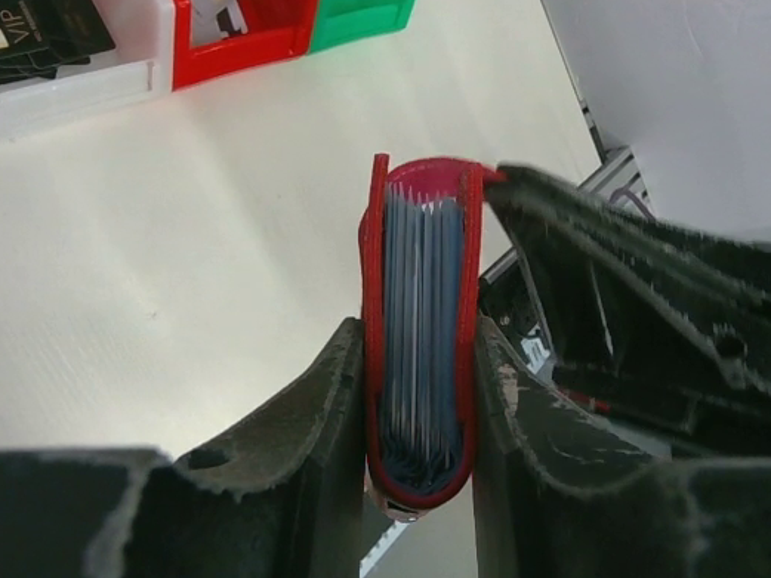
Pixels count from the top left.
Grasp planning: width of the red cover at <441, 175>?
~21mm
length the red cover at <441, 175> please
~70mm
